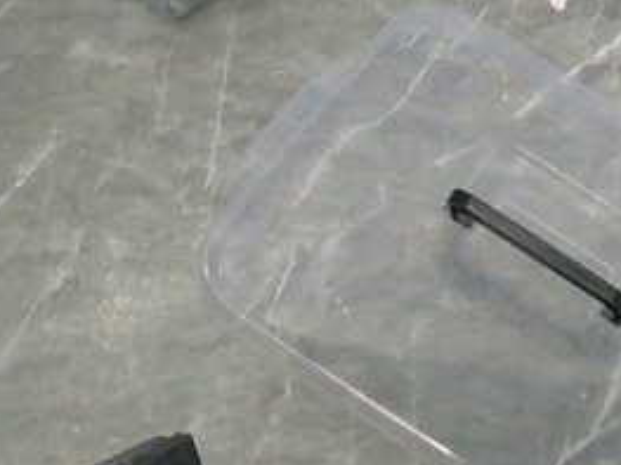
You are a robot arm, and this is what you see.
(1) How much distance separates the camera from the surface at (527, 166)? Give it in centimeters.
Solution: 42.5 cm
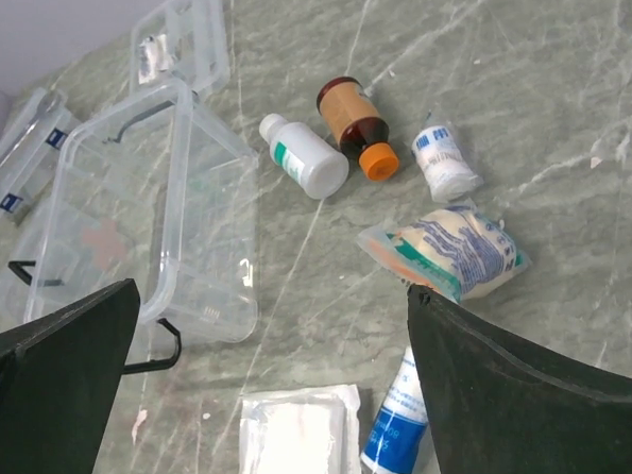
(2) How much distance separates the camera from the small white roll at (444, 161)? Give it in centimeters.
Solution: 34.6 cm
